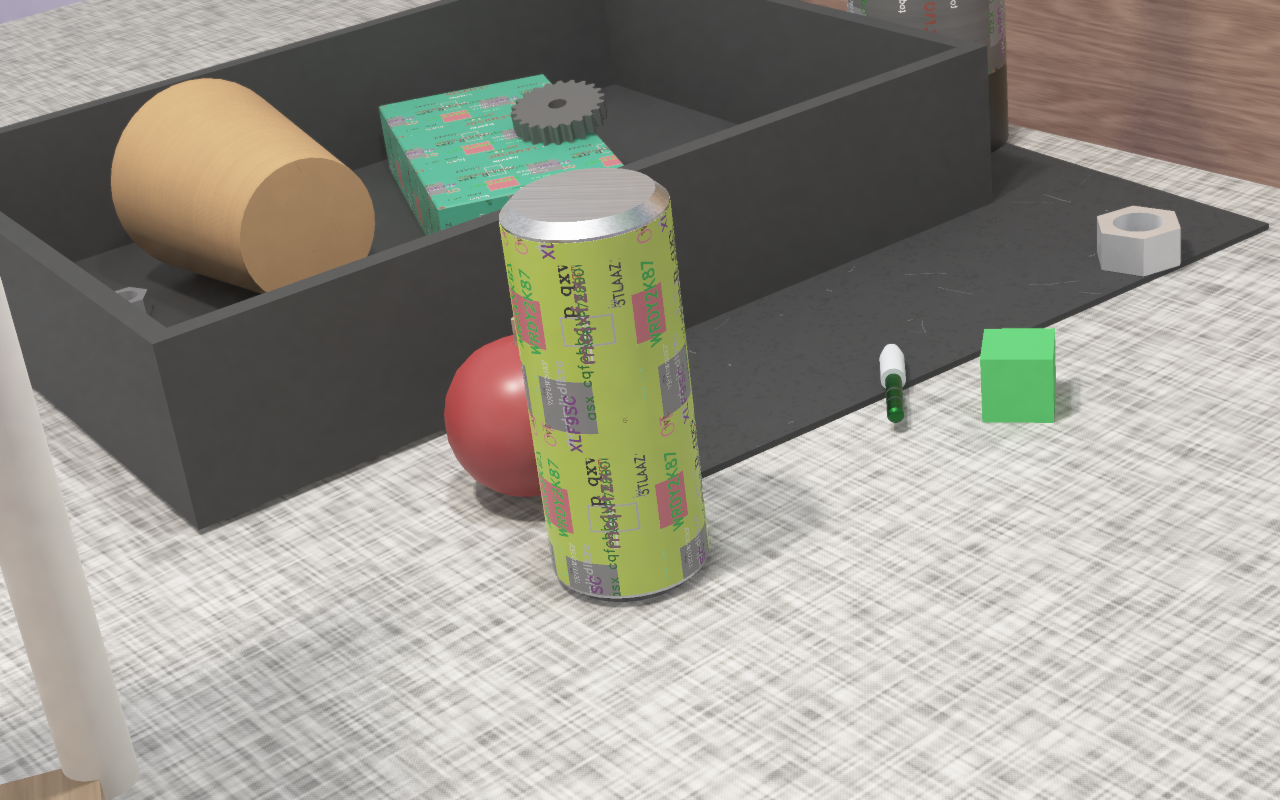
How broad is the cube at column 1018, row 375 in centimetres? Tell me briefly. 2.6cm, roughly.
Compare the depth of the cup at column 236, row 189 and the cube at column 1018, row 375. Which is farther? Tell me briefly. It would be the cup.
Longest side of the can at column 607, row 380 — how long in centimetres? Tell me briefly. around 14.0cm
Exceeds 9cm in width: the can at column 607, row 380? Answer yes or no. No.
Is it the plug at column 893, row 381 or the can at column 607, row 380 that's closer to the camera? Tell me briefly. The can is in front.
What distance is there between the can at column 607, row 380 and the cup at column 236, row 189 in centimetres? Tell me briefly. I get 28.4cm.
